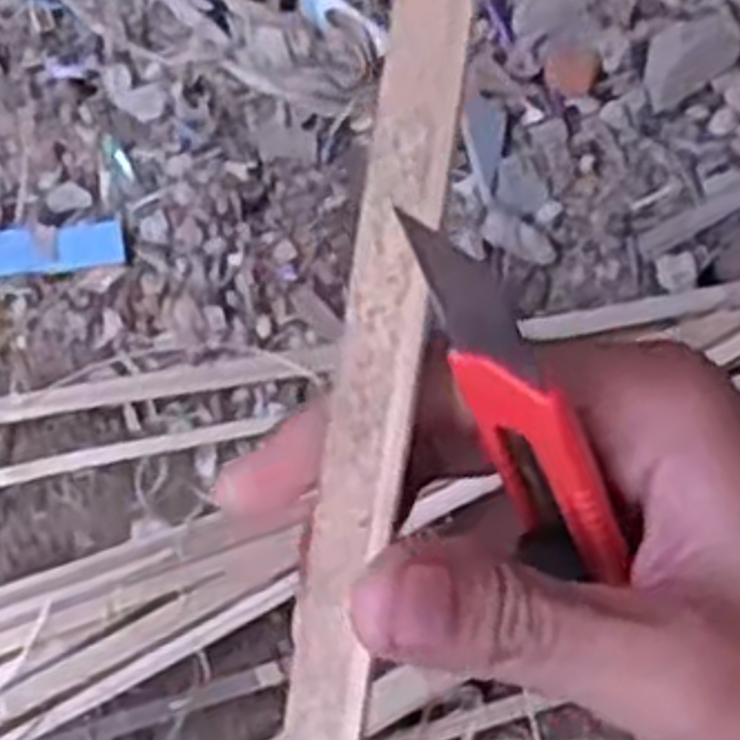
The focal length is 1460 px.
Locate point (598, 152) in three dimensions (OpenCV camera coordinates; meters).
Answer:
(0.185, -0.177, 1.193)

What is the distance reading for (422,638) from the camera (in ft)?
0.83

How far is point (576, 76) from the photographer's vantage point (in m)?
1.21

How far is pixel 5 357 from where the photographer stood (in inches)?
42.01

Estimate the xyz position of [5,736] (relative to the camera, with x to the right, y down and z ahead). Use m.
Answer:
(-0.228, 0.228, 0.917)

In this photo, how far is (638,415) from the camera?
285mm

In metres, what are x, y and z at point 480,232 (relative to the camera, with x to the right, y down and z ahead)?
(0.084, -0.106, 1.130)

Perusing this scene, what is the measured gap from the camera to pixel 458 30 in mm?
266

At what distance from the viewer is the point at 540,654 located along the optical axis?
10.42 inches

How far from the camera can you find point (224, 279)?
44.06 inches

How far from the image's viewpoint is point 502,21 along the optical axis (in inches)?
48.24

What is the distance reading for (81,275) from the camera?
1100 millimetres
